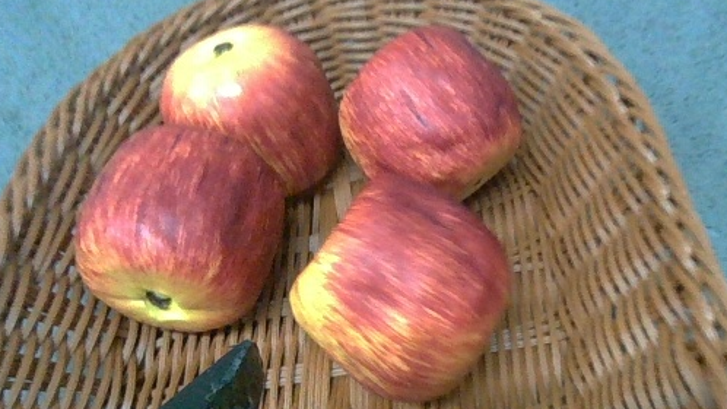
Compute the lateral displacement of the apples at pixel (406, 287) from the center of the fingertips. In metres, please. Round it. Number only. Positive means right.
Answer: -0.02
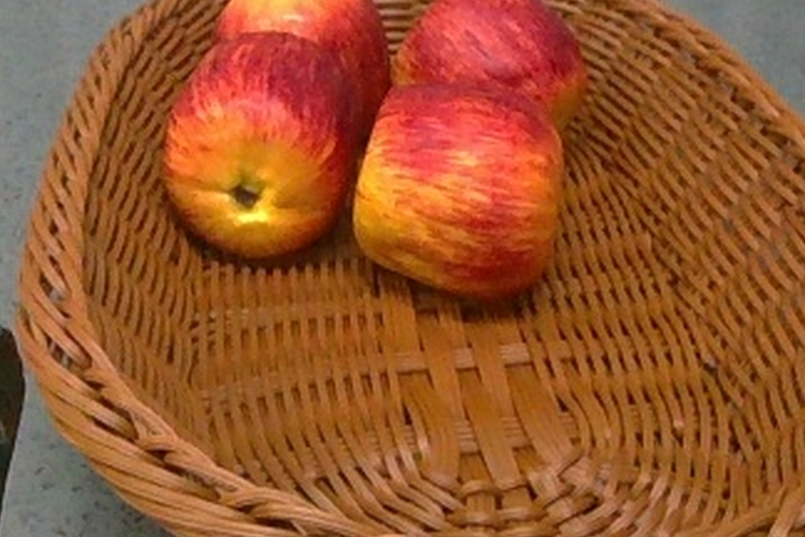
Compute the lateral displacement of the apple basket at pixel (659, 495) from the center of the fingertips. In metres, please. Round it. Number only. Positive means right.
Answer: +0.08
